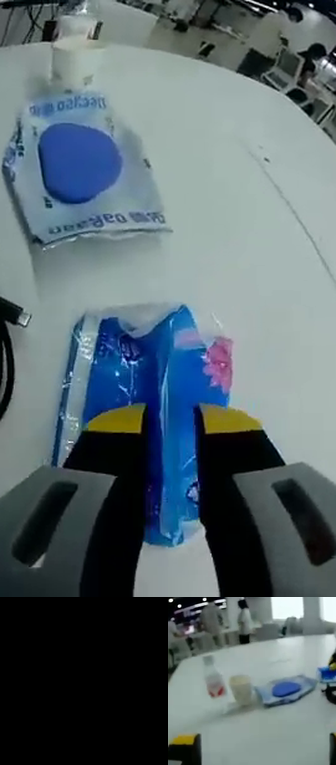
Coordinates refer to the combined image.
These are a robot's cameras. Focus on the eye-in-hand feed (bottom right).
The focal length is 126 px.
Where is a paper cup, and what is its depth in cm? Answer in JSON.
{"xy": [241, 689], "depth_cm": 34.2}
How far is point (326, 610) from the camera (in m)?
2.339
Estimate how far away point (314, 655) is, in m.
0.745
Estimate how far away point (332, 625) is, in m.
2.359
